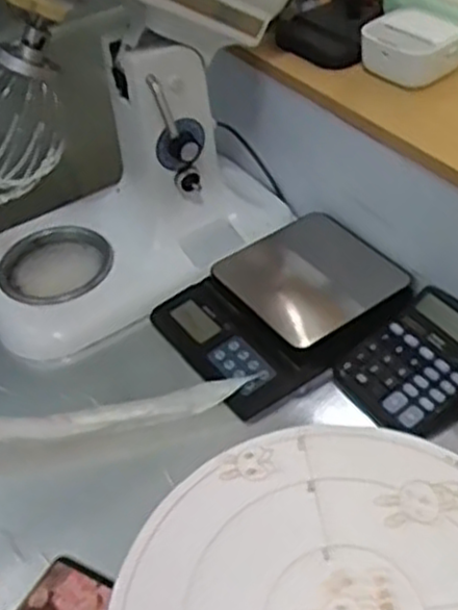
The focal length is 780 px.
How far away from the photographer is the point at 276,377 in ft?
2.596

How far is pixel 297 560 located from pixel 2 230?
64.9 cm

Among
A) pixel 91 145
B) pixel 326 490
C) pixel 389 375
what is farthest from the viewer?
pixel 91 145

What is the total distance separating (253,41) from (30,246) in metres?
0.371

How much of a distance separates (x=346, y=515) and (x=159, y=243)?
0.464 meters

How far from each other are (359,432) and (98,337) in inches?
15.55

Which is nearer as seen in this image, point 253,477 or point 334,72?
point 253,477

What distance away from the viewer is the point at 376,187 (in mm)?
833

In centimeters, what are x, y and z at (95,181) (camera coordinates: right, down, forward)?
(-17.7, -16.4, 103.4)

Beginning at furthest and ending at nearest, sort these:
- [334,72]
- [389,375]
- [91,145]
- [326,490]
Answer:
[91,145] > [334,72] > [389,375] > [326,490]

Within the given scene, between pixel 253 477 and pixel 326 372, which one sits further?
pixel 326 372

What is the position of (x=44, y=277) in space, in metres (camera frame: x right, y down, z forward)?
(-0.223, -0.034, 0.947)

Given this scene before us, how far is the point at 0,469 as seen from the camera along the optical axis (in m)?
0.767

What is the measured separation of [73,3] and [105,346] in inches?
14.35

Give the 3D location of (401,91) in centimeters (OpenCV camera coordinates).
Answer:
(18.4, -22.8, 81.7)

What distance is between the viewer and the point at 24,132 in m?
0.822

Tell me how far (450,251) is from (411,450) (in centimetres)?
30.6

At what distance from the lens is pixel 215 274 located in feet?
2.903

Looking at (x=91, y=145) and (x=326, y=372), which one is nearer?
(x=326, y=372)

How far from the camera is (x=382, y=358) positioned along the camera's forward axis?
2.615 feet

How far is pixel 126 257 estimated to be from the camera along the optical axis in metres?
0.912

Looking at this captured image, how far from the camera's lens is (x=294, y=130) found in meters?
0.905

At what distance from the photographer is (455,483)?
0.540 metres
